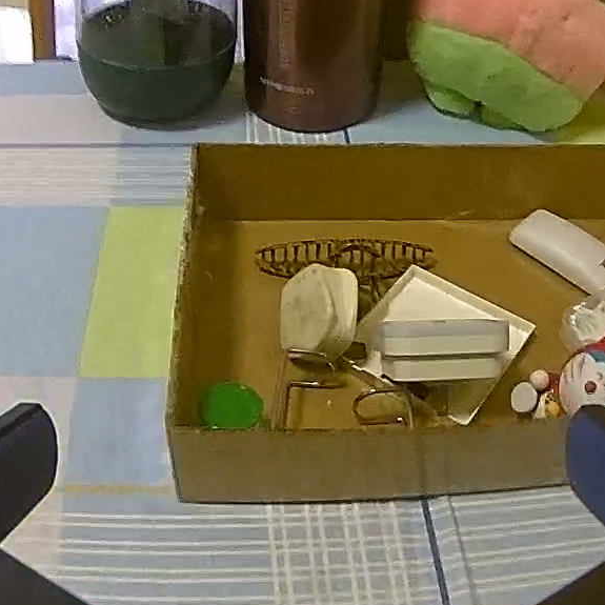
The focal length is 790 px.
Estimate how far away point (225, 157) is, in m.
0.487
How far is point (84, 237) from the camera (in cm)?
49.9
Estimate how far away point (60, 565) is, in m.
0.326
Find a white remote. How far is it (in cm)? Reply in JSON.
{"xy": [567, 247], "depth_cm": 49.0}
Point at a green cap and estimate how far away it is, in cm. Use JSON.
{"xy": [230, 405], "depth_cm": 36.8}
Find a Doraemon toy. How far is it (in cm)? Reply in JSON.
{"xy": [604, 384], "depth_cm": 35.0}
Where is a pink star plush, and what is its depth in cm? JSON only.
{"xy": [520, 16], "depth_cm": 54.6}
